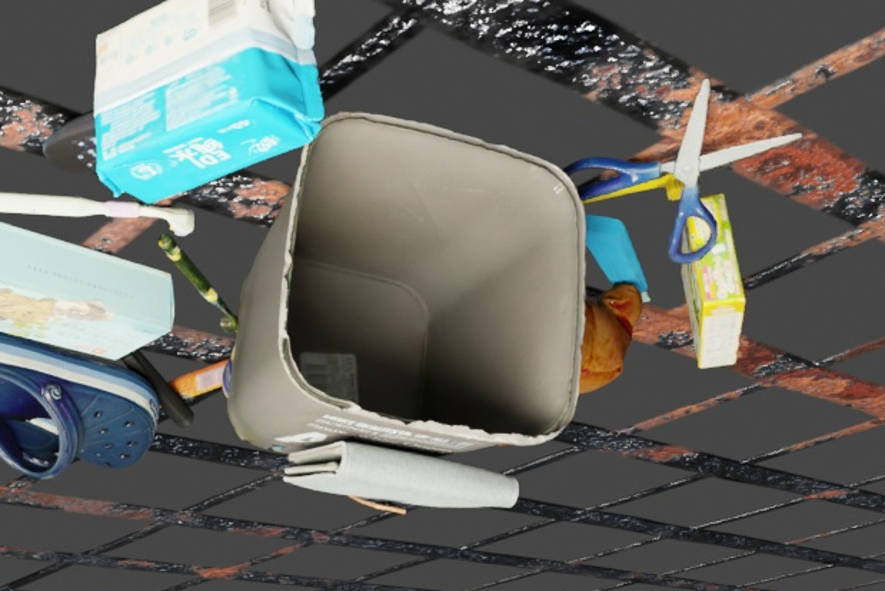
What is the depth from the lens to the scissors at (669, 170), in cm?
88.4
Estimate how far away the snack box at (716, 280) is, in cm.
100.5
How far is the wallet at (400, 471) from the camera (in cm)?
88.7
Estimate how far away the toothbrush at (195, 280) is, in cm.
103.4
